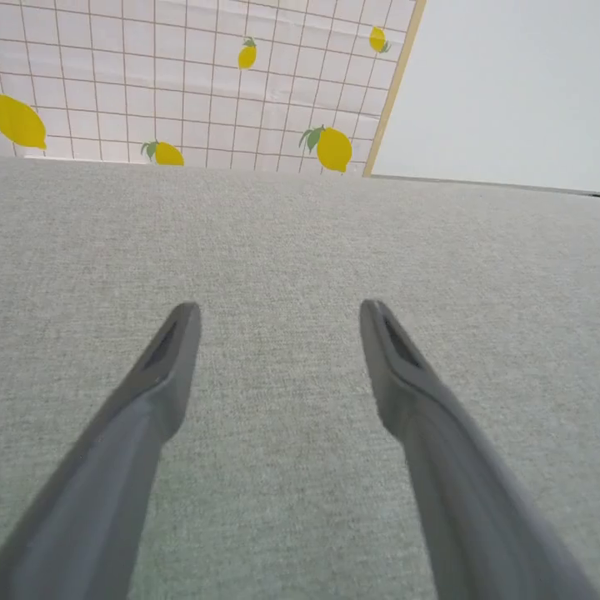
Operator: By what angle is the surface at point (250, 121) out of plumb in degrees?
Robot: Approximately 0°
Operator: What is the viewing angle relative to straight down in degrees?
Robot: Approximately 51°
